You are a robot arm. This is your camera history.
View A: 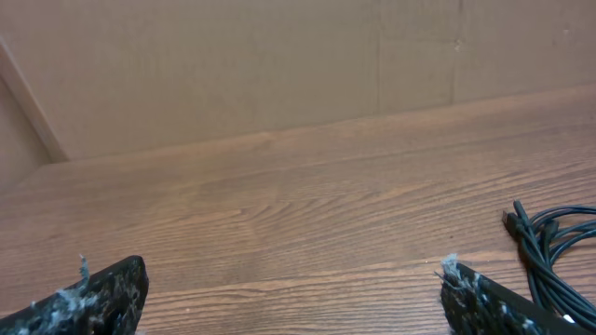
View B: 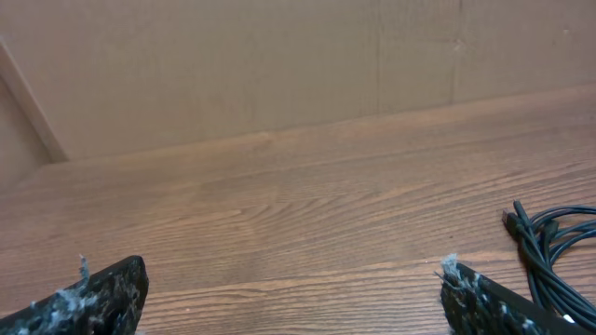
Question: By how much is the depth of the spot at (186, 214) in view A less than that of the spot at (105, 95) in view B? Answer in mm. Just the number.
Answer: 164

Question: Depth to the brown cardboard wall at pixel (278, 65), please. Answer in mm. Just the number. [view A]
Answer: 563

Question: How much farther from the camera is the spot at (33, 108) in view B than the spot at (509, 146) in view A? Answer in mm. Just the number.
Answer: 151

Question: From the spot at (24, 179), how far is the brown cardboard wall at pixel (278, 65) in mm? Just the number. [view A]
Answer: 558

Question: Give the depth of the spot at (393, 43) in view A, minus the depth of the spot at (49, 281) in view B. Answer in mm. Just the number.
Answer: 205

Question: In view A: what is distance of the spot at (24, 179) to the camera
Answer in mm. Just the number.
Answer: 599

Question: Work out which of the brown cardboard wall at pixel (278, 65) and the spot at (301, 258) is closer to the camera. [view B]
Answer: spot at (301, 258)

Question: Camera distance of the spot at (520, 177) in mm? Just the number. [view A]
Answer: 375

